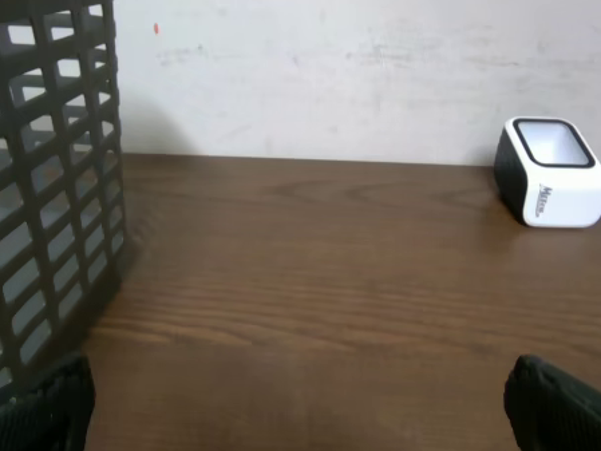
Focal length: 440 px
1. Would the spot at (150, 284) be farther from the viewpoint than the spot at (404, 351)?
yes
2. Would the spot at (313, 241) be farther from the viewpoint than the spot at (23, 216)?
yes
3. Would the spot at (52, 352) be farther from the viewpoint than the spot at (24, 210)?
yes
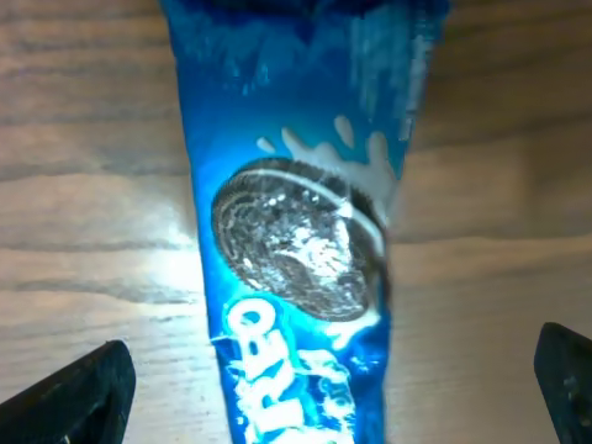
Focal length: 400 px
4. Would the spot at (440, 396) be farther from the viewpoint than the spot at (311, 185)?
yes
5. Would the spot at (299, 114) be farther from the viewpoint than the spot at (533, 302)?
no
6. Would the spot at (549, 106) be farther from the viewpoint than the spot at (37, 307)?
no
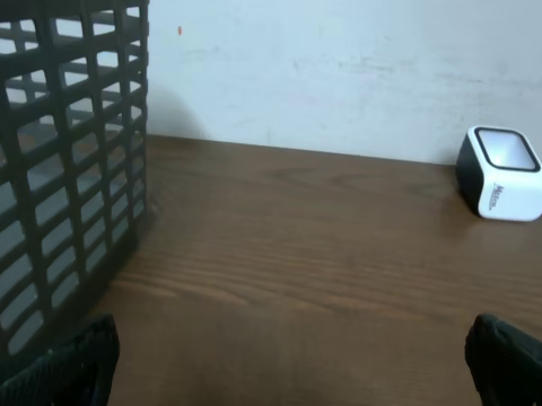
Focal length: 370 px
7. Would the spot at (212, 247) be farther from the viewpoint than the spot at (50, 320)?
yes
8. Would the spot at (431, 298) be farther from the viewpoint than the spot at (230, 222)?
no
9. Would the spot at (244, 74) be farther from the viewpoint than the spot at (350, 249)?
yes
